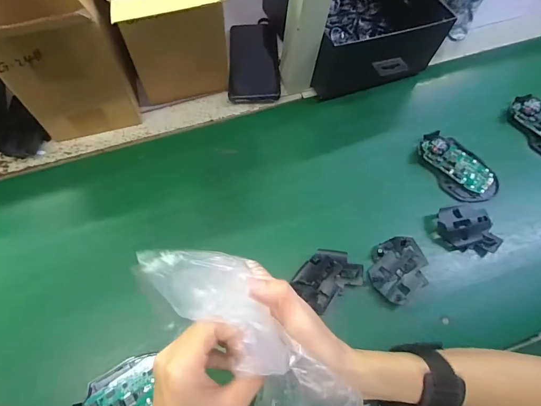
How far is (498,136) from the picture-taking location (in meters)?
0.550

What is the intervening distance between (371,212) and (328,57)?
0.218 meters

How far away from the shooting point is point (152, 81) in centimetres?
47.6

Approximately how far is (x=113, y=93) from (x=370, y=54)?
359mm

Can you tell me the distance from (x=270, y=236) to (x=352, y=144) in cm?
19.8

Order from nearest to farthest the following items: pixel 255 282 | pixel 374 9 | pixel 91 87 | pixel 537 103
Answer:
pixel 255 282 < pixel 91 87 < pixel 537 103 < pixel 374 9

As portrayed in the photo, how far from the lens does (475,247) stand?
462mm

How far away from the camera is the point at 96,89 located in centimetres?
41.9

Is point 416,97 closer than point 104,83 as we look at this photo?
No

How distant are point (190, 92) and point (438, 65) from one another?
42.5cm

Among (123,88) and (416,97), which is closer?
(123,88)

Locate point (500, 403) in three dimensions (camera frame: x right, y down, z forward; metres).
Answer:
(0.210, 0.185, 0.327)

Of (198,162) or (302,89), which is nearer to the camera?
(198,162)

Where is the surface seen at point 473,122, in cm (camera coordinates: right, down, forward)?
(31.9, -12.7, 56.9)

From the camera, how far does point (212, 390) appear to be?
0.223 metres

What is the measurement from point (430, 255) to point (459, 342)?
0.106 metres

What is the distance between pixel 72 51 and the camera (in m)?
0.358

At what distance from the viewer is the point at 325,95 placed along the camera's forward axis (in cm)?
50.8

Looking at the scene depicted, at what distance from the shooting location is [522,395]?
0.316m

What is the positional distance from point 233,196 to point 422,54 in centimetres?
36.7

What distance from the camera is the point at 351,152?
51.6 cm

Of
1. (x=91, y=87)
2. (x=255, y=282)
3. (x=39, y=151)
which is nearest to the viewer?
(x=255, y=282)

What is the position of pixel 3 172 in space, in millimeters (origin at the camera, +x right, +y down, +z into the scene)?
(-382, -43, 446)
